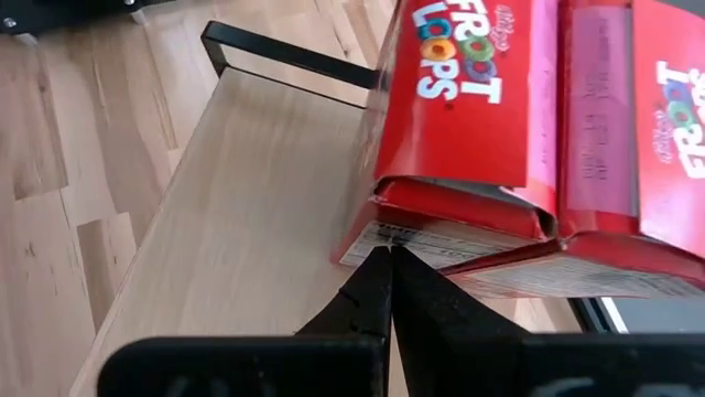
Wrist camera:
Need the closer of the spot at x=368, y=234 and the spot at x=106, y=130 to the camera. Answer: The spot at x=368, y=234
The spot at x=611, y=283 vs the spot at x=489, y=184: is the first one farther from the camera? Answer: Yes
What is the distance between the camera and the spot at x=161, y=137, in centimetres? Answer: 34.9 cm
Camera-to-spot at x=24, y=235 range, in centimetres? Answer: 31.0 cm
